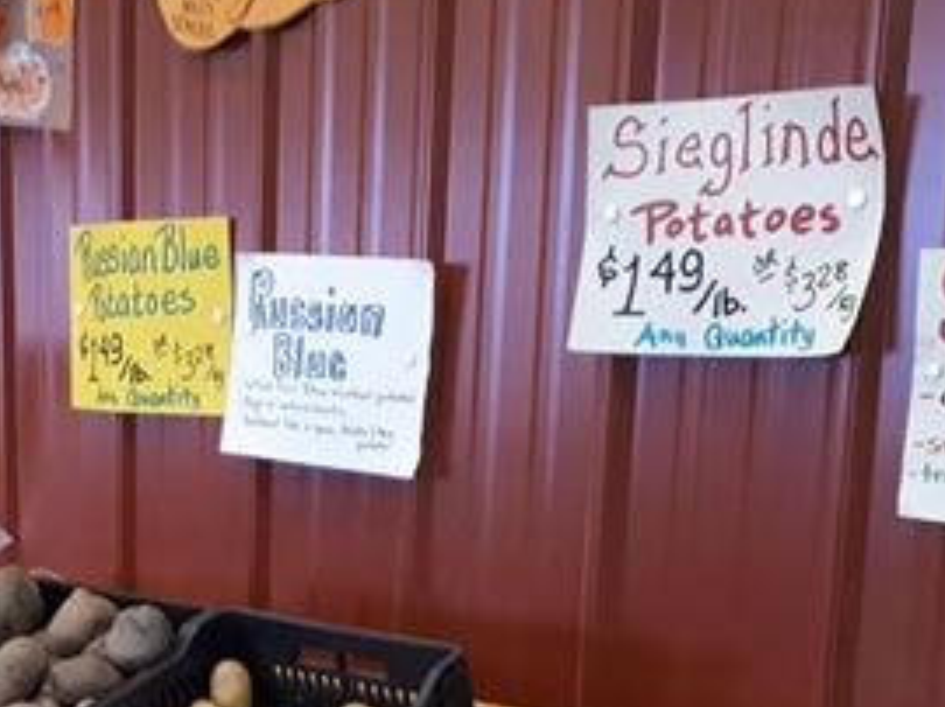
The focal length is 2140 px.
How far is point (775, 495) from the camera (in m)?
1.742
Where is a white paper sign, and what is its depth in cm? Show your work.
Location: (729, 225)
Edges: (575, 292), (883, 162)
Size in pixels = sqrt((883 - 575)**2 + (292 - 162)**2) = 334 px
Real size ~ 26.7 cm
Distance from the camera = focal length * real size / size in pixels = 2140 * 26.7 / 334 = 171.1 cm
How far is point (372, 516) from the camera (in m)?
2.035
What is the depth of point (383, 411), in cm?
198.2
